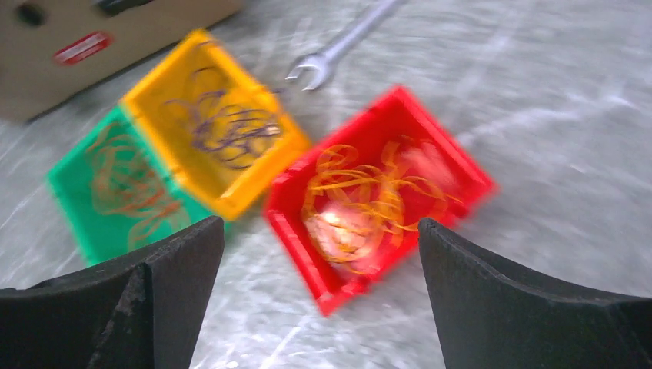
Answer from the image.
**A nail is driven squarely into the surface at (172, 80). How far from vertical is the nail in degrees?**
77 deg

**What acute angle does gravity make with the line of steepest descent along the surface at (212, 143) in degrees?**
87 deg

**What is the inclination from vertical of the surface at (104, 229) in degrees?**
16 deg

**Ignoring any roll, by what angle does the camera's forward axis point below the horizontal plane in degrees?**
68 deg

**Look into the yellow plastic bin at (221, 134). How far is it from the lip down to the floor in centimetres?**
8 centimeters

